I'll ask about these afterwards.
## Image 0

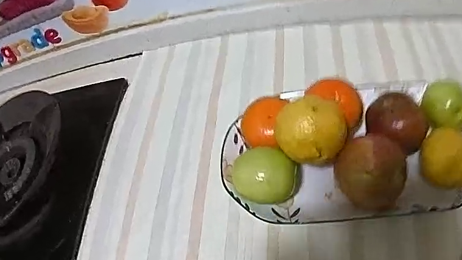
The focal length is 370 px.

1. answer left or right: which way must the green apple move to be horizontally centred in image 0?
Left.
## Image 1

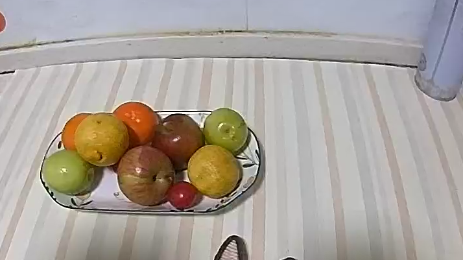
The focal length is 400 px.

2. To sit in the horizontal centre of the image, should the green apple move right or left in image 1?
Right.
